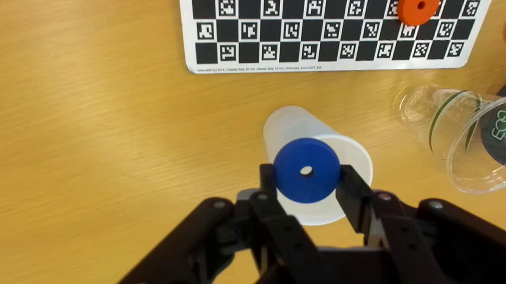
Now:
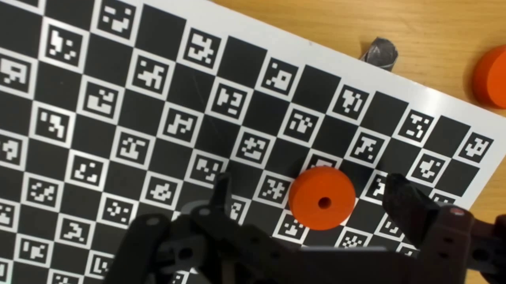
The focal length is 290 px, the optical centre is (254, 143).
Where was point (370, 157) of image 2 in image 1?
out of view
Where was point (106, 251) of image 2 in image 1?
[292, 17]
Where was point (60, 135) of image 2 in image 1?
out of view
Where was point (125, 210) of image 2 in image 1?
out of view
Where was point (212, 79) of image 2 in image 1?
out of view
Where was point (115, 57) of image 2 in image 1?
out of view
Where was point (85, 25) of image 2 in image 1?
out of view
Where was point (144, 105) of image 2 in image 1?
out of view
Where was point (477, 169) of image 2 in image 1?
out of view
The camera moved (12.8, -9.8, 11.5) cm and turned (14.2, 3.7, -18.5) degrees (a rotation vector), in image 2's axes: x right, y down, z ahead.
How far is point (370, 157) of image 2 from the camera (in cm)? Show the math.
Match in image 1: out of view, so can't triangulate
Depth ≈ 16.2 cm
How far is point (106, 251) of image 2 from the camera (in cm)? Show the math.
Match in image 1: (292, 17)
Lens distortion: small
Corrected for the turn = (292, 17) rotated by (-14.2, -3.7, 18.5) degrees = (296, 109)
Disparity in x = 296 − 106 = 190 px
Pixels from centre = 296 − 254 = 42 px
Depth = (focal length × move right − pixels from centre × move ahead) ÷ disparity = (290 × 12.8 − 42 × 11.5) ÷ 190 = (3712 − 483) ÷ 190 = 3229 ÷ 190 = 17.0 cm
